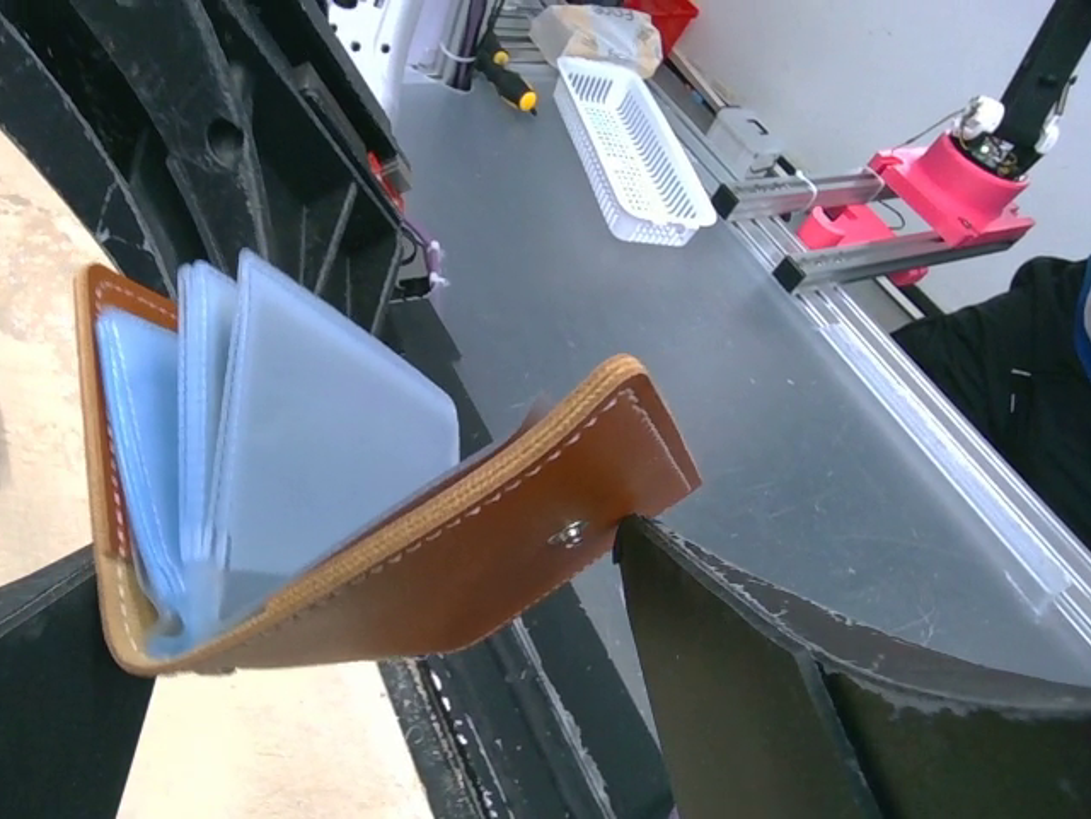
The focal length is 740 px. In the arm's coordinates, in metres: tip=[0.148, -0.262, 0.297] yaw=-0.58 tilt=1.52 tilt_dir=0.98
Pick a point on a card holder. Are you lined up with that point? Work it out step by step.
Card holder: at (469, 553)
Where the gripper would land if lowered straight down: (295, 810)
Error right in the picture ~ 0.005 m
Error up in the picture ~ -0.023 m (measured in the arm's xy plane; from this camera angle, the point appears above the landing spot)
Picture right, in the arm's axes = (cos(yaw), sin(yaw)) = (cos(-0.58), sin(-0.58)) = (0.836, -0.548)
Picture up, in the arm's axes = (-sin(yaw), cos(yaw)) = (0.548, 0.836)
Move = error right * picture right + error up * picture up = 0.005 * (0.836, -0.548) + (-0.023) * (0.548, 0.836) = (-0.008, -0.022) m
Target = tip + move = (0.148, -0.262) + (-0.008, -0.022) = (0.140, -0.284) m
Length of the move = sqrt((-0.008)**2 + (-0.022)**2) = 0.023 m
Lined up (within 0.02 m)? 0.023 >= 0.02, so no
